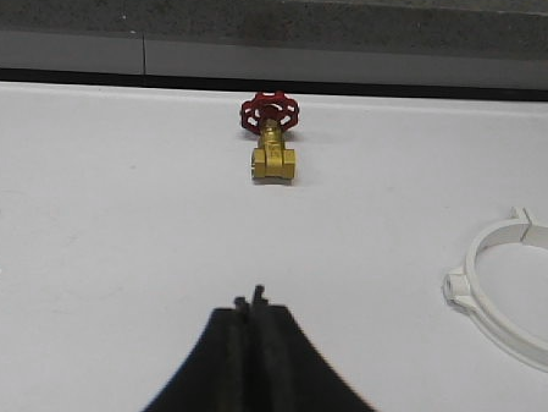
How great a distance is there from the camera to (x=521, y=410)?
0.373 m

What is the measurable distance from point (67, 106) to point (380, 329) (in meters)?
0.342

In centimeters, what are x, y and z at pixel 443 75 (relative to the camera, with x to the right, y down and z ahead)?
(16.7, -12.9, 60.3)

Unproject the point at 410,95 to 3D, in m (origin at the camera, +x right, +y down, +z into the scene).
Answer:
(0.138, -0.111, 0.615)

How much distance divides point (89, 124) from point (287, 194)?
0.190 m

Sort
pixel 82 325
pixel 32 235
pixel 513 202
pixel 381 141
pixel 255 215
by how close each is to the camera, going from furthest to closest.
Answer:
pixel 381 141, pixel 513 202, pixel 255 215, pixel 32 235, pixel 82 325

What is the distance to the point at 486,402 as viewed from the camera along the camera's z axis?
1.225ft

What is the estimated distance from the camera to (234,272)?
0.425 meters

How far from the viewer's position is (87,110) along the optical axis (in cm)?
54.2

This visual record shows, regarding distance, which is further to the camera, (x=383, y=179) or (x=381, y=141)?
(x=381, y=141)

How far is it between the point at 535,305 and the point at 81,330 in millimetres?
313

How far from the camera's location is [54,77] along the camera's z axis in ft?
1.869

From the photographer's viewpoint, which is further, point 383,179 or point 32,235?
point 383,179

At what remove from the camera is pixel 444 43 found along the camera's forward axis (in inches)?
22.46

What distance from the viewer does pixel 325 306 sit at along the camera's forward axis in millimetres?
412

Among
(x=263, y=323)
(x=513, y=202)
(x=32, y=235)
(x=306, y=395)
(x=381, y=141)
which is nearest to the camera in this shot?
(x=306, y=395)

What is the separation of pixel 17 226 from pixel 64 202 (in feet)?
0.128

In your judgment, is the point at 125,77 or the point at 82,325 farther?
the point at 125,77

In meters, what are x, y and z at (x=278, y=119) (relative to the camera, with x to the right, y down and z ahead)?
(0.004, -0.075, 0.519)

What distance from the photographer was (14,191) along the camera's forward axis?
458 mm

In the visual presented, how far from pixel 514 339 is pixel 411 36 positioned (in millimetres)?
296

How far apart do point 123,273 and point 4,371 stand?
9.8 centimetres

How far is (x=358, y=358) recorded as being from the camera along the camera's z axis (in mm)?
386
